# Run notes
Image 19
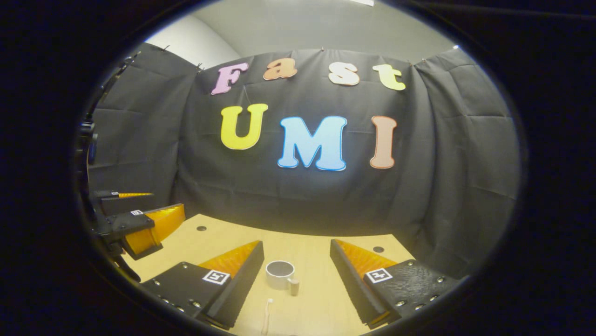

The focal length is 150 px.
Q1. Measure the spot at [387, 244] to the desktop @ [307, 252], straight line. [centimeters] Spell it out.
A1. Thirty-six centimetres

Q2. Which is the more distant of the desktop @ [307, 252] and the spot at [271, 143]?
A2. The spot at [271, 143]

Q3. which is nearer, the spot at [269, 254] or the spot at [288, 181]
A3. The spot at [269, 254]

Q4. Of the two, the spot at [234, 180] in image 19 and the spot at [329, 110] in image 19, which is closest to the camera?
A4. The spot at [329, 110] in image 19

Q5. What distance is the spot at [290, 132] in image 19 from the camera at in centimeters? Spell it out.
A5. Seventy-three centimetres

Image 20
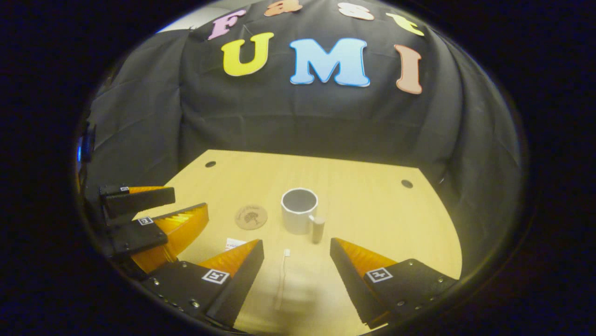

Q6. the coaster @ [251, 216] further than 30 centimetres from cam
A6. Yes

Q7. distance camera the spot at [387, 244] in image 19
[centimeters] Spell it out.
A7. Fifty-four centimetres

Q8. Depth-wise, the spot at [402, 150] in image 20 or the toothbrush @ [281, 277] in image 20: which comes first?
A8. The toothbrush @ [281, 277] in image 20

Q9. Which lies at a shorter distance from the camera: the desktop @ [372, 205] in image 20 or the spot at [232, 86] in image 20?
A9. The desktop @ [372, 205] in image 20

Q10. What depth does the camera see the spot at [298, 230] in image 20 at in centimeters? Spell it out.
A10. Thirty-two centimetres

